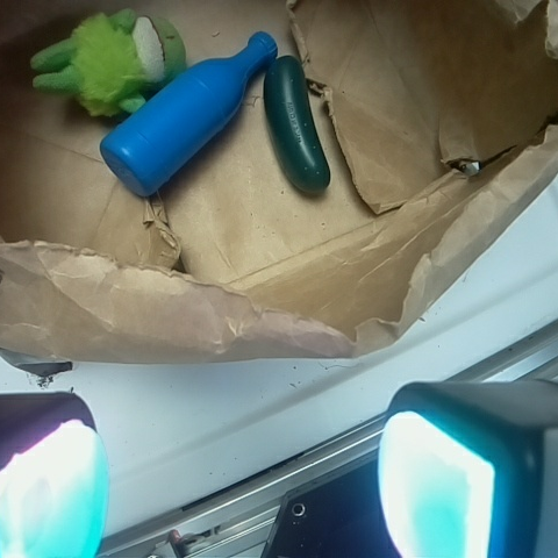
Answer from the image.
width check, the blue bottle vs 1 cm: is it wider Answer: Yes.
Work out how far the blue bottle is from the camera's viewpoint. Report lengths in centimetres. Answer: Roughly 17.6 cm from the viewpoint.
